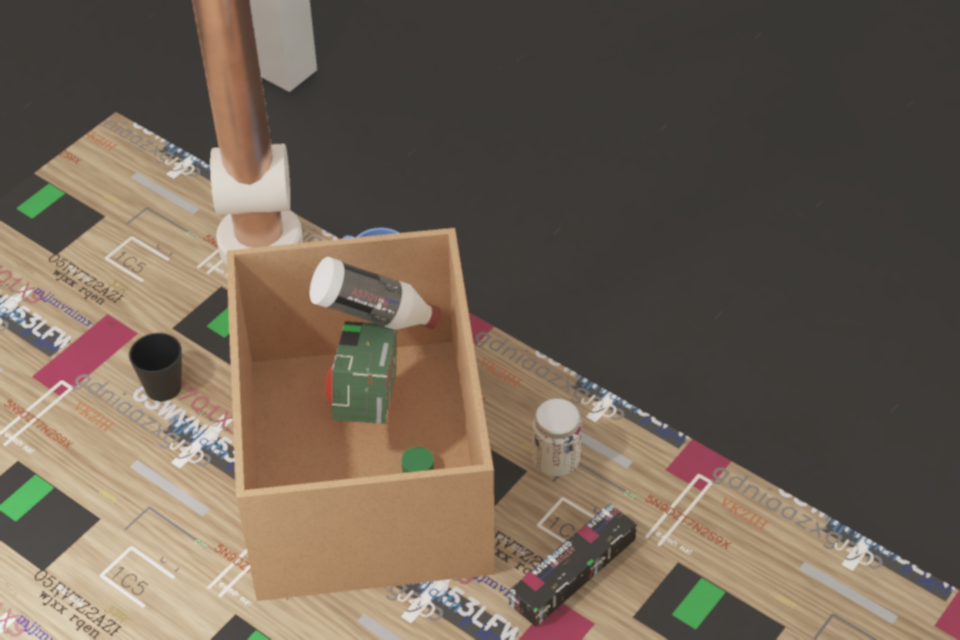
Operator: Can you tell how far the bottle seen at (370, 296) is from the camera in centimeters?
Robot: 224
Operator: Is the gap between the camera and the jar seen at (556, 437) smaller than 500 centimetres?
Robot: yes
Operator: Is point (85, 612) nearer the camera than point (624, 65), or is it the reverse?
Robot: point (85, 612)
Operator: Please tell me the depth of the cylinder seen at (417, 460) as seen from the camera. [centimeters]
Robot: 233
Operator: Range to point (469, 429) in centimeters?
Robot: 230
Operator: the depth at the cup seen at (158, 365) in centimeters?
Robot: 245
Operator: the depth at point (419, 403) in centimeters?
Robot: 242
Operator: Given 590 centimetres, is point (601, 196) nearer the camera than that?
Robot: yes
